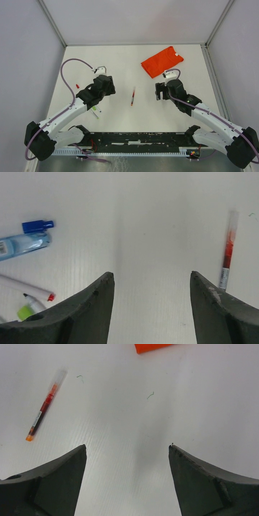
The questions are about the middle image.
the green-ended pen located at [28, 309] distance (gripper tips) - 7.4 inches.
the pale blue pen located at [8, 248] z distance from camera - 9.4 inches.
lateral correction for the pale blue pen located at [8, 248] - Left.
